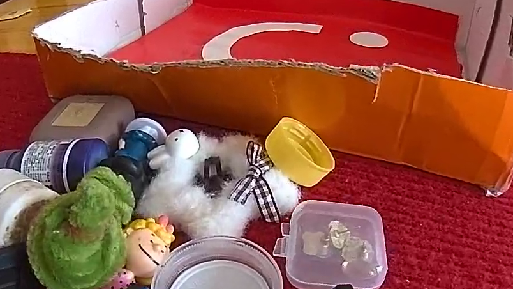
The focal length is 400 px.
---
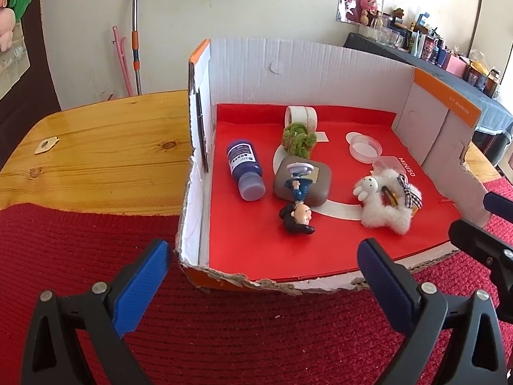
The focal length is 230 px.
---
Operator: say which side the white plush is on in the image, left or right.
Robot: Right.
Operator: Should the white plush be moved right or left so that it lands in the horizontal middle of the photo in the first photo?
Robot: Right.
